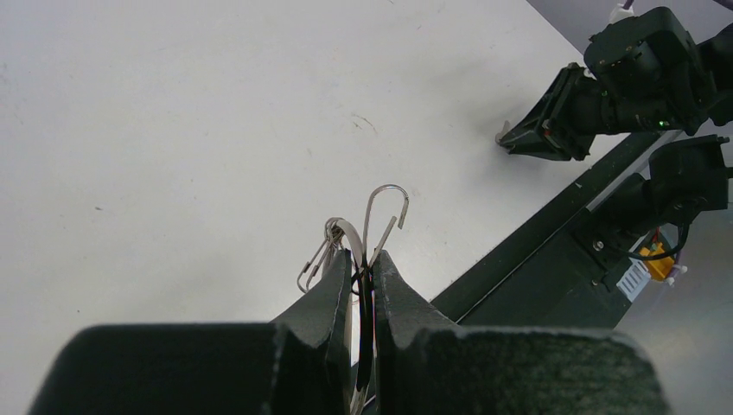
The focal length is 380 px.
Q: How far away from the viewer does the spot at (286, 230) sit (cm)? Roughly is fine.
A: 41
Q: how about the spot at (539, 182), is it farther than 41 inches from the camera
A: Nope.
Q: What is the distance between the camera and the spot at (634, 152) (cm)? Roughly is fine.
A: 62
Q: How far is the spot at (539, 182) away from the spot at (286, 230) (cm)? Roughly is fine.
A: 36
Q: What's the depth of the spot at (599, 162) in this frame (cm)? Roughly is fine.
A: 59
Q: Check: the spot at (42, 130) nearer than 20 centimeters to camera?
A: Nope.
